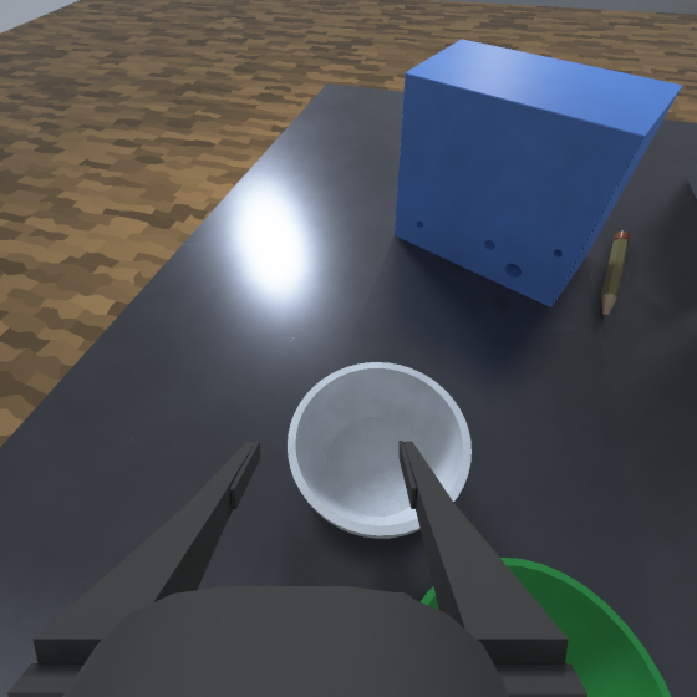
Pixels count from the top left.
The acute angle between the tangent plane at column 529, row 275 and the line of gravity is 0°.
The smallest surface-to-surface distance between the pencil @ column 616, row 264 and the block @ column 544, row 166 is 0.6 in.
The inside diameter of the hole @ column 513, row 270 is 0.5 in.
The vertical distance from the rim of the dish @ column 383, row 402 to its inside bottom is 1.4 in.
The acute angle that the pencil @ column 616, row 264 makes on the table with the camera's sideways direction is 62°.
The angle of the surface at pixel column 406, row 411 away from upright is 29°.
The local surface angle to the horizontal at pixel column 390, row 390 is 71°.
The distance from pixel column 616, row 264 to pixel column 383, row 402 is 8.6 in.
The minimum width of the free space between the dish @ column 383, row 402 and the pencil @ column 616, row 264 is 5.8 in.
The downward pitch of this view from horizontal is 54°.
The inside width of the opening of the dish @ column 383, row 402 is 3.3 in.
